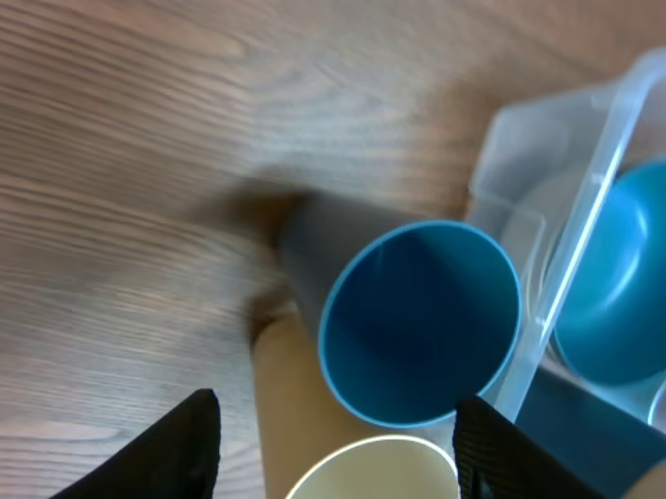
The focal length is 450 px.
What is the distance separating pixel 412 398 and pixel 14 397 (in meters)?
0.272

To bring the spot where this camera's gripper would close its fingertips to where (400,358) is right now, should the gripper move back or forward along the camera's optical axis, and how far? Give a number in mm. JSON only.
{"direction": "forward", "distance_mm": 145}

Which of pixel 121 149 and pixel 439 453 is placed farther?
pixel 121 149

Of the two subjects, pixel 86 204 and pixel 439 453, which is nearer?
pixel 439 453

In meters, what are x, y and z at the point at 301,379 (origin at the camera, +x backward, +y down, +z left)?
(-0.245, 0.071, 0.017)

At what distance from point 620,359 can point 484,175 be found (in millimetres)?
181

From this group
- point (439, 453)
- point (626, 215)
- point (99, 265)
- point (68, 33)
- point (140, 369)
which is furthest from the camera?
point (626, 215)

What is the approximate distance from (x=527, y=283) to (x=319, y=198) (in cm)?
15.2

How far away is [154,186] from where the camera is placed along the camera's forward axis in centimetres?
29.9

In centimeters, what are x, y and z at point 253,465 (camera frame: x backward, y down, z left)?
(-36.7, 17.6, 6.5)

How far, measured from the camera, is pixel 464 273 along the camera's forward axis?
22.4cm

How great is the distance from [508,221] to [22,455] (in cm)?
39.4

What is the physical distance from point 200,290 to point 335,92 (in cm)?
17.0

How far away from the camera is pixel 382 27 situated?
1.036ft

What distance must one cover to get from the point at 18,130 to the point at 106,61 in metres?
0.067

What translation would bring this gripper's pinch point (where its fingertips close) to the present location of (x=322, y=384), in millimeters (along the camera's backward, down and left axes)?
(-136, 35, 6)

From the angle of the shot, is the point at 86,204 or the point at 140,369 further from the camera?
the point at 140,369

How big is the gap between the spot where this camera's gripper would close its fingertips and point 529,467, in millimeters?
42

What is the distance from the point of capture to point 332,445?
0.187 meters

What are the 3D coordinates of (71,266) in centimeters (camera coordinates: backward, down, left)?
(-29.6, 1.1, 17.1)

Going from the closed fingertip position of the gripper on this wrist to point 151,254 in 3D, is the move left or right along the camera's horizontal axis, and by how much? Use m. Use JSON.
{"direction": "left", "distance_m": 0.124}

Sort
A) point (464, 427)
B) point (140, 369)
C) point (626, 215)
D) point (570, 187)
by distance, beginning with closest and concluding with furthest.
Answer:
1. point (464, 427)
2. point (570, 187)
3. point (140, 369)
4. point (626, 215)

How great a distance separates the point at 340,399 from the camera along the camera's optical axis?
177 mm

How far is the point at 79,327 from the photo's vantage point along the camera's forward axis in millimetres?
306

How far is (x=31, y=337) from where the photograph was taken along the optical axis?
0.981 feet

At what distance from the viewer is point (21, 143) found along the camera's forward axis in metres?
0.273

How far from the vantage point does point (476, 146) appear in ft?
1.170
